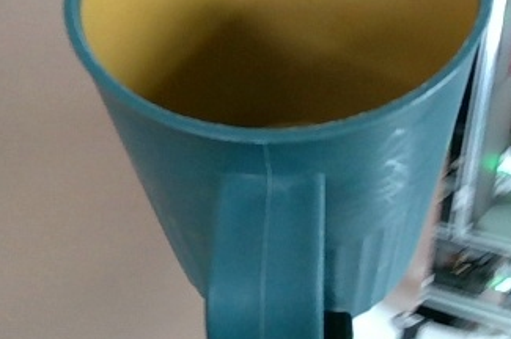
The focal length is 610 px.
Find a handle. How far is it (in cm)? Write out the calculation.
Location: (266, 273)
Edges: (206, 302), (323, 302)
Apparent size = 323 − 206 = 117 px
True size ≈ 1.9 cm
Depth = focal length × true size / apparent size = 610 × 1.9 / 117 = 9.9 cm
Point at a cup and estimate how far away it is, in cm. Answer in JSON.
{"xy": [277, 19], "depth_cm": 16.7}
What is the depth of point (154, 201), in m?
0.132
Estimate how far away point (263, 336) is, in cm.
9.9
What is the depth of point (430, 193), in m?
0.143
